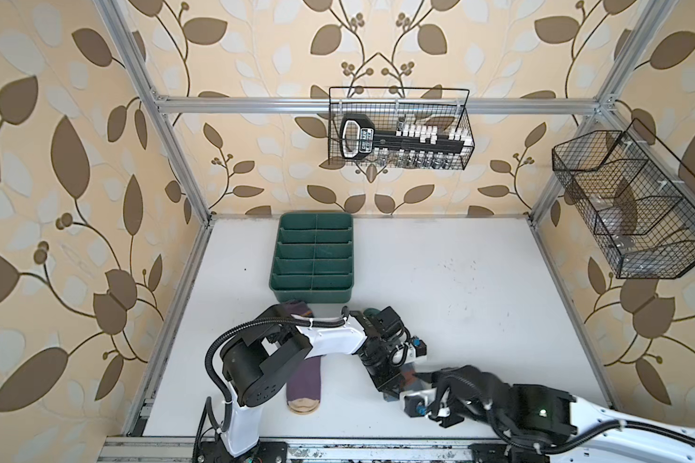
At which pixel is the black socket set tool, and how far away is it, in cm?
(359, 139), 85.2 cm
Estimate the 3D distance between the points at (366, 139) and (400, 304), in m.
0.50
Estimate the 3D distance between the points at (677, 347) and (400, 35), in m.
0.91
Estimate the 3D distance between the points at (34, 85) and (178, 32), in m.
0.34
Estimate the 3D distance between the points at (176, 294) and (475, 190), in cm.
103.1
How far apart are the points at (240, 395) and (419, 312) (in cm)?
65.8
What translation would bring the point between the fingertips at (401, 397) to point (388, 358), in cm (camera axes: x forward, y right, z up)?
-4.5, -3.7, 10.7
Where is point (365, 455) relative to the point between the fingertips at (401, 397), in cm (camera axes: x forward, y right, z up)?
-6.6, -8.9, -10.1
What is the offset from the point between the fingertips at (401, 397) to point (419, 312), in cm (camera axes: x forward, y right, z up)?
21.2, 8.6, 16.8
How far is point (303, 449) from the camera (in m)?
0.77
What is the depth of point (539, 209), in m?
1.20
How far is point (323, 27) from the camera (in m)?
0.81
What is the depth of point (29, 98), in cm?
60.5
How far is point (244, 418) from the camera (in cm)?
55.9
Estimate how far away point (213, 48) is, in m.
0.84
